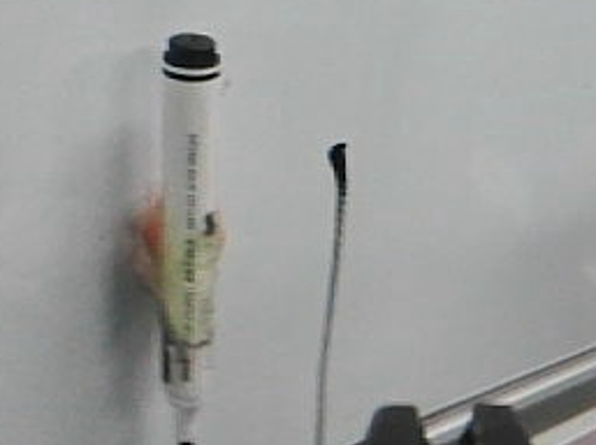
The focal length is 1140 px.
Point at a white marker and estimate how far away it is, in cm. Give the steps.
Pixel: (193, 63)
Edge pixels: (163, 243), (219, 243)
Apparent span = 219 - 163 = 56 px
Physical span ≈ 1.6 cm
Depth = focal length * physical span / apparent span = 1140 * 1.6 / 56 = 32.6 cm
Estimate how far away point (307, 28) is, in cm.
35.4
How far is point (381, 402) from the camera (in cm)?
46.7
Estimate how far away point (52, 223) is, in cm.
31.5
